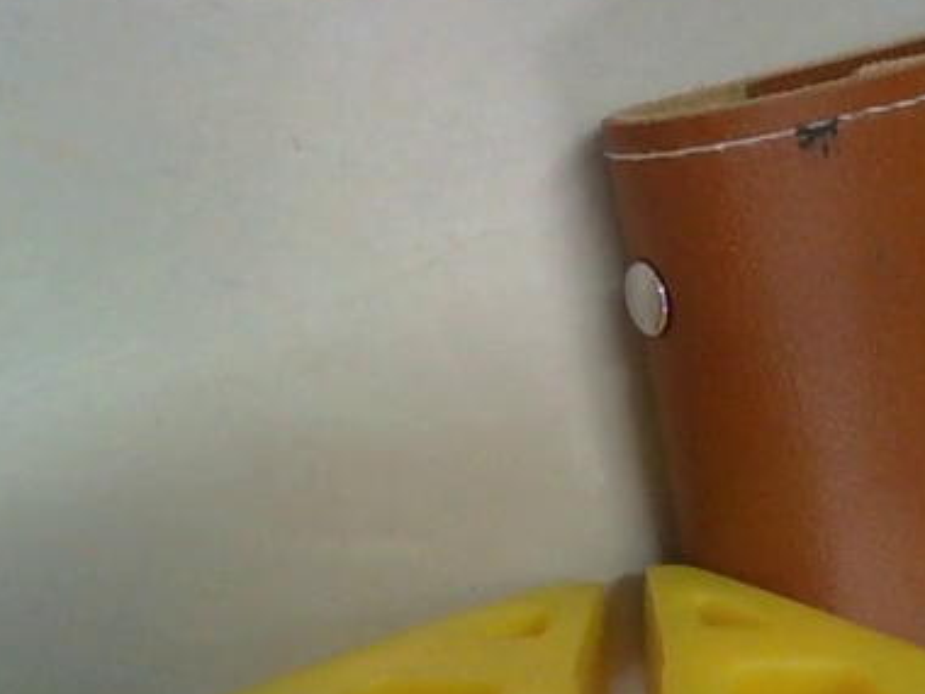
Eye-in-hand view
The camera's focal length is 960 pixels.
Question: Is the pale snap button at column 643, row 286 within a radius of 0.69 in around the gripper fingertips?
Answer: No.

